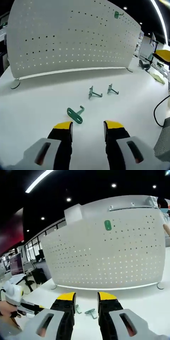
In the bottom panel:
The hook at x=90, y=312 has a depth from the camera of 0.227 m.
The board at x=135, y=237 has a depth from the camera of 0.247 m.
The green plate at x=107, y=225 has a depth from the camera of 0.279 m.
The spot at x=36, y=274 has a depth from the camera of 2.180 m.
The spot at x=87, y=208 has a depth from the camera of 2.550 m.
